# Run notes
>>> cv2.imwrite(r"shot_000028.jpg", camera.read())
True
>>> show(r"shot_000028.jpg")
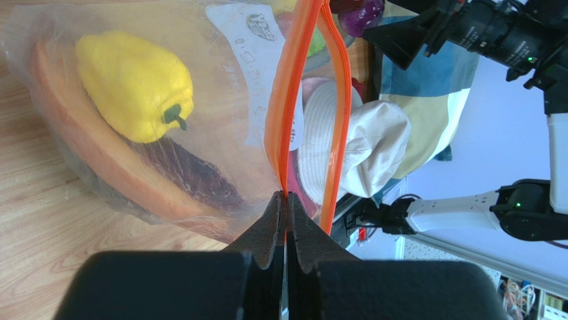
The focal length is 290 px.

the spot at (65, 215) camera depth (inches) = 11.4
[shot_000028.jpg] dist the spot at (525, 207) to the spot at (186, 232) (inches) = 21.1
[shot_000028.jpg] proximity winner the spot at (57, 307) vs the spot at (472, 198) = spot at (57, 307)
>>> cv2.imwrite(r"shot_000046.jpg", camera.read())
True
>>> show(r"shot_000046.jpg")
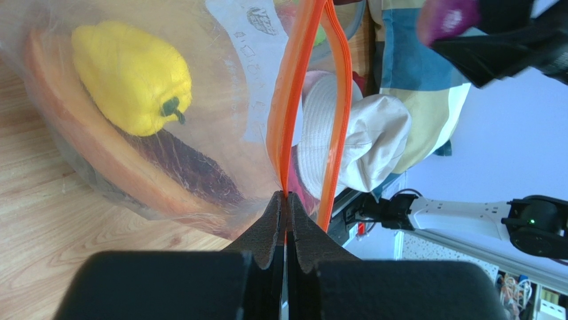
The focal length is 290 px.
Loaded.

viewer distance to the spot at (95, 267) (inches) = 1.3
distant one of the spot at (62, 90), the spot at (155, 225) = spot at (155, 225)
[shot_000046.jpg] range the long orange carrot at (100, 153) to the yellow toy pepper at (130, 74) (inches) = 2.6
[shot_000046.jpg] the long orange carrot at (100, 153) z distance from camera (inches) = 8.5
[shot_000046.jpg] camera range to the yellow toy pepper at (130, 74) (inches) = 8.1
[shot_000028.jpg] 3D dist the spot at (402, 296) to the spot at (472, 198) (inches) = 25.3
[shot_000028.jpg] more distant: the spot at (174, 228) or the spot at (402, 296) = spot at (174, 228)
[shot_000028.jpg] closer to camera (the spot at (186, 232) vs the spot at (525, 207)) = spot at (186, 232)
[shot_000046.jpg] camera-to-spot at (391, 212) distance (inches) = 28.0
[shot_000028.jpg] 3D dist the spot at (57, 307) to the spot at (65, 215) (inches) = 3.9
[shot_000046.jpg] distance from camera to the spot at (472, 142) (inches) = 33.1
